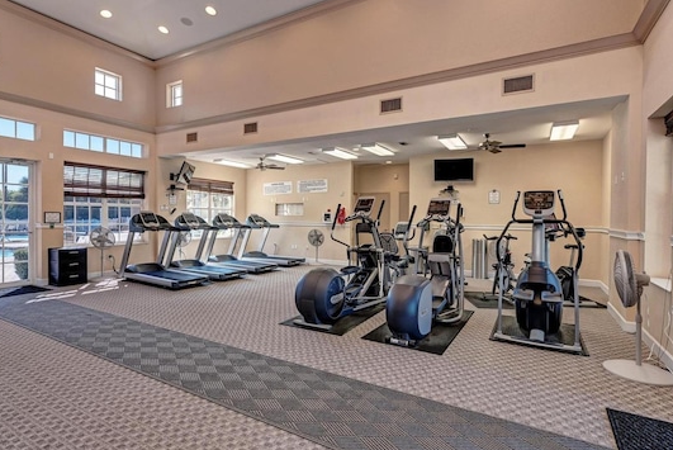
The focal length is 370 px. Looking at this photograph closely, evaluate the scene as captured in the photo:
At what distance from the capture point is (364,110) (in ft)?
21.6

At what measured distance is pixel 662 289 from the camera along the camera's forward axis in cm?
381

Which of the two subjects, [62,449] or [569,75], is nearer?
[62,449]

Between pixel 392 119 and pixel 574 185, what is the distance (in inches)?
178

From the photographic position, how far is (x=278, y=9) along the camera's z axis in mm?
7164

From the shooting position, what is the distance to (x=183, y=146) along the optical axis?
8899 millimetres

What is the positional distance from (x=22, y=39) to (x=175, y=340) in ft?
22.7

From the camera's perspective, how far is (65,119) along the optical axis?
7526 mm

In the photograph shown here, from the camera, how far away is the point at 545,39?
201 inches

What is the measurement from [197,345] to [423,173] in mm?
7320

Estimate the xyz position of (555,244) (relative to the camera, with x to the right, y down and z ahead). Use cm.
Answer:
(474, 41, 823)

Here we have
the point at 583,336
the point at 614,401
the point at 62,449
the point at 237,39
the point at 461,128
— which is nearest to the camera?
the point at 62,449

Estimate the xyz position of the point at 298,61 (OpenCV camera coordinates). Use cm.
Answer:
(-76, -321, 724)

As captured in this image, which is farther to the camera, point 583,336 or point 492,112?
point 492,112

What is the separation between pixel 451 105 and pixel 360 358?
13.4 feet

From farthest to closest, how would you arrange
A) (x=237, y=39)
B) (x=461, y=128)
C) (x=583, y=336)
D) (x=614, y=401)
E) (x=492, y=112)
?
(x=237, y=39), (x=461, y=128), (x=492, y=112), (x=583, y=336), (x=614, y=401)

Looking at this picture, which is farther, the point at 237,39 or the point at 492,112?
the point at 237,39

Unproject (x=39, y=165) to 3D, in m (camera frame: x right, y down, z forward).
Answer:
(-5.83, -1.17, 7.14)

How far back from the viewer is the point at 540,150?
828 cm

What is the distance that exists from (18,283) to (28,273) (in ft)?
0.89

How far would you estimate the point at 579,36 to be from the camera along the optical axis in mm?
4899

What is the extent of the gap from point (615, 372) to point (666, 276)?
151 cm

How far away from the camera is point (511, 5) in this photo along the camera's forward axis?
209 inches
